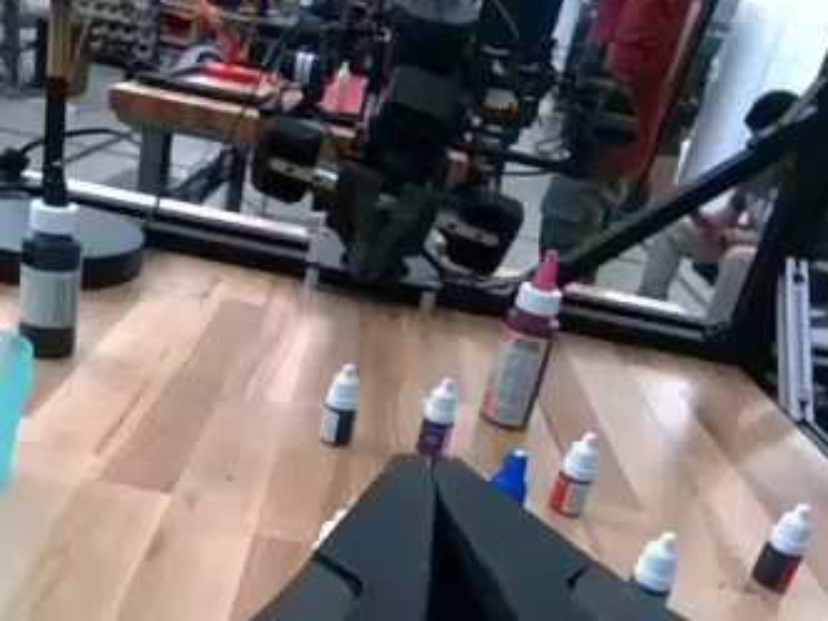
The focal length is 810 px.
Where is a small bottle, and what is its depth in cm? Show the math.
Pixel: (572, 487)
Endpoints: (561, 513), (593, 434)
Apparent span = √((593 - 561)² + (513 - 434)²) = 85 px
Actual span ≈ 4.4 cm
Depth = focal length × actual span / apparent span = 810 × 4.4 / 85 = 41.9 cm
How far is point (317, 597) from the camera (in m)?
0.07
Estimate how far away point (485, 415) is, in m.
0.50
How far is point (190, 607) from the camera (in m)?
0.31
